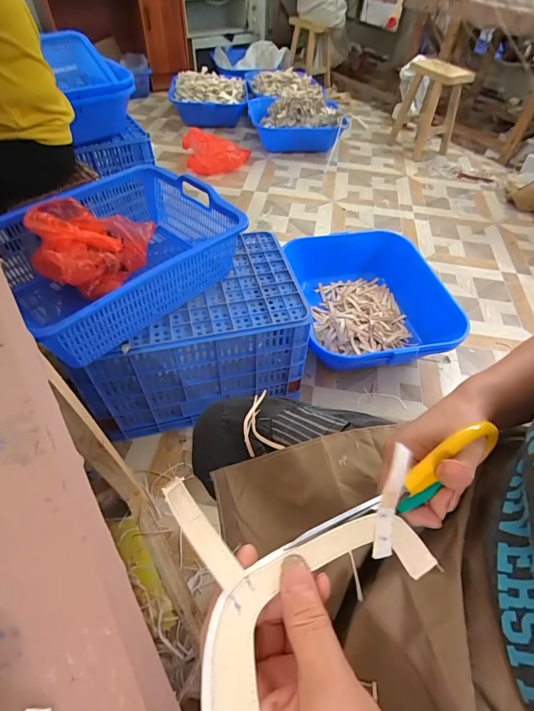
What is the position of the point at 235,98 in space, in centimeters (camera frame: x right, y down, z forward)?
(-20.2, -165.0, 232.6)

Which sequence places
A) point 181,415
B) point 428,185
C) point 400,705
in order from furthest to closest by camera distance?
point 428,185 > point 181,415 > point 400,705

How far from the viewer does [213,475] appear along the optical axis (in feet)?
1.619

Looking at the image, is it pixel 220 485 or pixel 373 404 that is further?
pixel 373 404

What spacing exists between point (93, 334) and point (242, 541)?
1.561ft

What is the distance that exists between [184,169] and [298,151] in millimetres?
710

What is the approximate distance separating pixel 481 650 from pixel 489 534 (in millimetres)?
71

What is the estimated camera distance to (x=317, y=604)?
0.607ft

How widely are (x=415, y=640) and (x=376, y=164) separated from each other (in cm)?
247.0

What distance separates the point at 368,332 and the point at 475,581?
1.033 m

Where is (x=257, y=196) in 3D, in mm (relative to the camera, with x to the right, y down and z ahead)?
(-52, -862, 1960)

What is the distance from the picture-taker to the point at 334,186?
6.604 feet

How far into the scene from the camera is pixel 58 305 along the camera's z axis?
920 millimetres

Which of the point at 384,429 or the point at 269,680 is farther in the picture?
the point at 384,429

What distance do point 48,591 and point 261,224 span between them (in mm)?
1808

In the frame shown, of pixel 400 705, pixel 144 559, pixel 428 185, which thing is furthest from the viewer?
pixel 428 185

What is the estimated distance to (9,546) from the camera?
0.264 m

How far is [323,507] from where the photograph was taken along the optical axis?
416 mm

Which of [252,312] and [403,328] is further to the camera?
[403,328]

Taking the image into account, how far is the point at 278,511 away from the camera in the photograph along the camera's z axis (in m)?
0.436

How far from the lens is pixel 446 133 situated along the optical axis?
88.72 inches

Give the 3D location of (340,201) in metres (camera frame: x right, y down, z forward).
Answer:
(0.394, -0.818, 1.918)

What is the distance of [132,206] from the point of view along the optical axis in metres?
1.001
